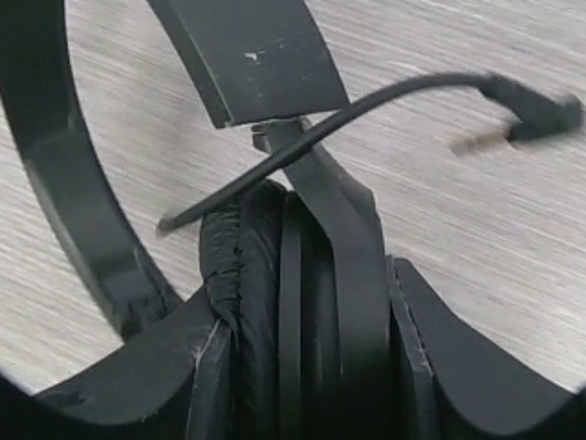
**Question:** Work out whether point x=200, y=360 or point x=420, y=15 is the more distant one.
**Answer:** point x=420, y=15

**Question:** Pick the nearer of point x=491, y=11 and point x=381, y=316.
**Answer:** point x=381, y=316

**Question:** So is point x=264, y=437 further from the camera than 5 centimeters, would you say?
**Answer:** yes

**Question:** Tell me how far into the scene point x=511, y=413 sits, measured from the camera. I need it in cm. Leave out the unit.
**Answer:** 6.9

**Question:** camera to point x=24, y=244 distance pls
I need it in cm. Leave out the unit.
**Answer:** 37.1

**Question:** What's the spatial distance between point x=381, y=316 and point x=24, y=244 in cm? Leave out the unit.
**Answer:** 30.1

